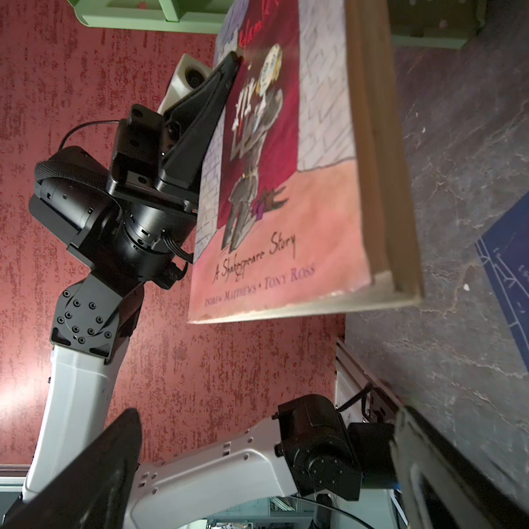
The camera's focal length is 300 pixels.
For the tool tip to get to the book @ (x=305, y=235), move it 1 cm right, 5 cm up and 2 cm forward.
